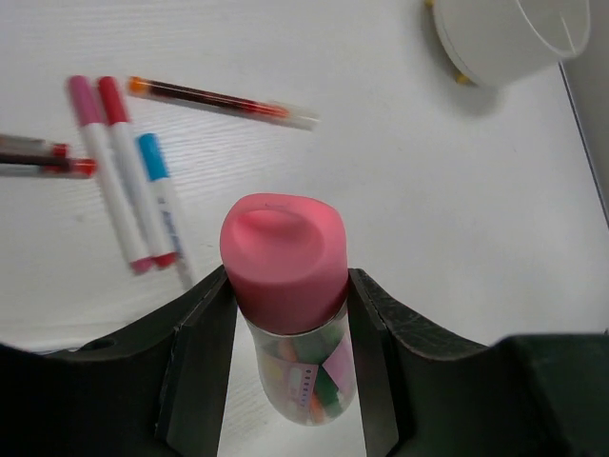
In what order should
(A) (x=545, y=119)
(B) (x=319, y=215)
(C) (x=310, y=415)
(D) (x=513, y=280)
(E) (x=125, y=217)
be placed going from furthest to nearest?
(A) (x=545, y=119) > (D) (x=513, y=280) > (E) (x=125, y=217) > (C) (x=310, y=415) > (B) (x=319, y=215)

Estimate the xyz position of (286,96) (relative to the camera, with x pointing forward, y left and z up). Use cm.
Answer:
(30.1, 1.6, 11.1)

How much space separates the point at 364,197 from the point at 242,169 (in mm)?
114

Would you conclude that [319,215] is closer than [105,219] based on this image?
Yes

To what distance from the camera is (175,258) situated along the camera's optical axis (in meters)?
0.240

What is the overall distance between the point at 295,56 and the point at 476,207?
0.810 feet

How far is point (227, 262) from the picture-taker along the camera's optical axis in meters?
0.119

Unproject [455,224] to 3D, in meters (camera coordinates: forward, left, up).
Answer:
(0.384, -0.153, 0.010)

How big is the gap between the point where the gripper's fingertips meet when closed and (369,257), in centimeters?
18.4

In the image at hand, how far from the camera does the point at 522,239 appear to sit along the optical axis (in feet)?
1.450

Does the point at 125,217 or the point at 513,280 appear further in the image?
the point at 513,280

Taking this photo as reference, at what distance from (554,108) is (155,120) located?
532 millimetres

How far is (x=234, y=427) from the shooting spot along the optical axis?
0.819 ft

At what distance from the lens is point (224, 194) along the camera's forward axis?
10.46 inches

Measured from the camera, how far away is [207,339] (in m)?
0.101

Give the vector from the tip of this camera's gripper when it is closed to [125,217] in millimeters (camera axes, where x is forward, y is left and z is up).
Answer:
(73, 104, 26)

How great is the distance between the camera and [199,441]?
3.65 inches

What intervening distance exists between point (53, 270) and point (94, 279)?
0.021m

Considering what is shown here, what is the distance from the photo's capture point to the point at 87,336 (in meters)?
0.213

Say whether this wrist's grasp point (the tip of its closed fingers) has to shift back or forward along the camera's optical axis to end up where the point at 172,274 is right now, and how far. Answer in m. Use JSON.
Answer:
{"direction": "forward", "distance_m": 0.092}

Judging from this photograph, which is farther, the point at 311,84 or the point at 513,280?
the point at 513,280

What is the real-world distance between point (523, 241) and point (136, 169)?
0.426 m

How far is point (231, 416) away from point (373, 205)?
0.203 metres

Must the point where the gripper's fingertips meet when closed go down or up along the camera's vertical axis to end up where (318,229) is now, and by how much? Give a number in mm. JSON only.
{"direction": "up", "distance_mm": 17}

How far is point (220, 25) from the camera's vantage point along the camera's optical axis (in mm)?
279

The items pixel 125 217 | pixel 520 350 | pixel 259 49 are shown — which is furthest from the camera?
pixel 259 49

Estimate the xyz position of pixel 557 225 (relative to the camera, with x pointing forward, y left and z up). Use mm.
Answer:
(484, -328, 11)
